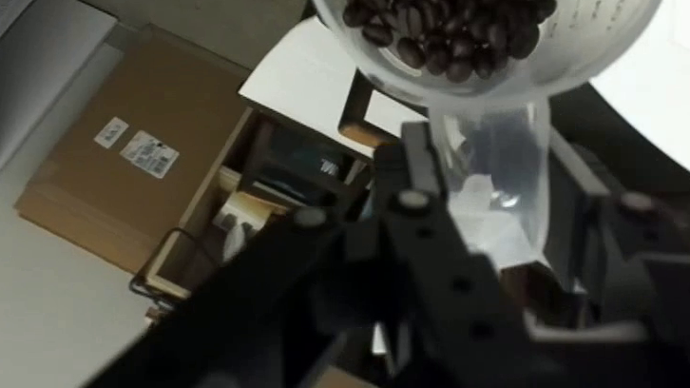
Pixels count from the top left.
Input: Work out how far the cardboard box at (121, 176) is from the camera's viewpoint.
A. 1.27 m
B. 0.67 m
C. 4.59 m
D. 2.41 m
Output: D
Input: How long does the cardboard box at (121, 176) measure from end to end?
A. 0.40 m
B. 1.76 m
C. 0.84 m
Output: C
